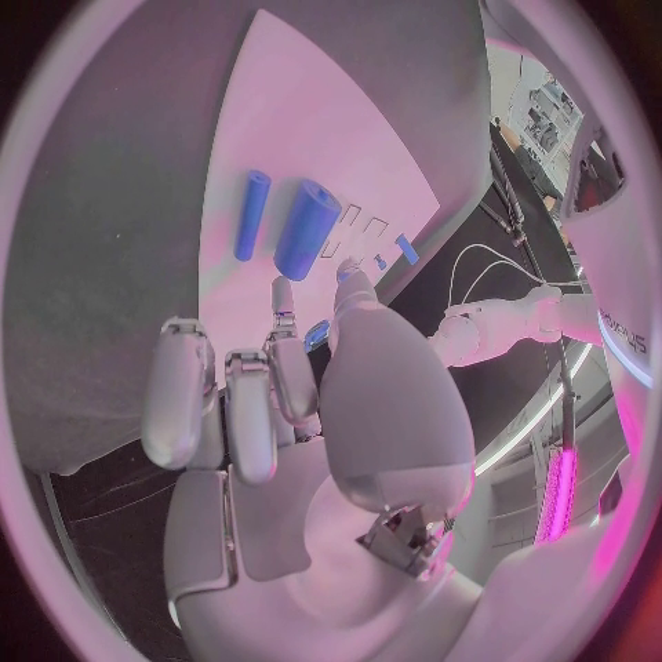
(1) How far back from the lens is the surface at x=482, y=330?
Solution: The surface at x=482, y=330 sits about 12.3 inches away.
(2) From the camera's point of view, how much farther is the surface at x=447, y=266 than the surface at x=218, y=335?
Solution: Around 17.3 inches, I think.
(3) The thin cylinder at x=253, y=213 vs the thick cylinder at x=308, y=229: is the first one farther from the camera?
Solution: No
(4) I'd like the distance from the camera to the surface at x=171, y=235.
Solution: Approximately 3.4 inches.
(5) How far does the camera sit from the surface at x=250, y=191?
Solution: Looks like 3.5 inches.
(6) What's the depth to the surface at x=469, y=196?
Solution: The camera is 14.4 inches from the surface at x=469, y=196.
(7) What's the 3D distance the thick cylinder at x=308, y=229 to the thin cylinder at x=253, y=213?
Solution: I'd say 1.5 inches.
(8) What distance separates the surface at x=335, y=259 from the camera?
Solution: I'd estimate 8.0 inches.
